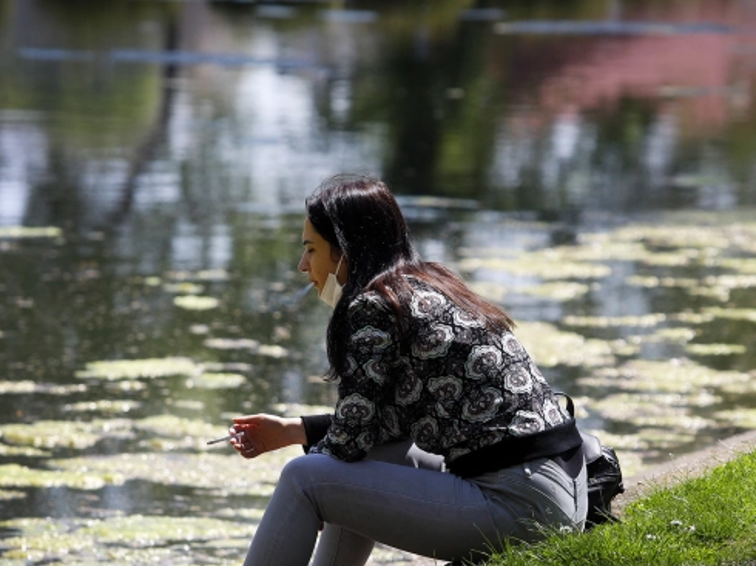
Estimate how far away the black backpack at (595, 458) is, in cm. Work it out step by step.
Opposite edges: (563, 393), (592, 526)
Actual size ≈ 37.8 cm
Size in pixels = √((592 − 563)² + (526 − 393)²) = 136 px
Focal length ≈ 3580 px
Depth = focal length × actual size / size in pixels = 3580 × 37.8 / 136 = 995.0 cm
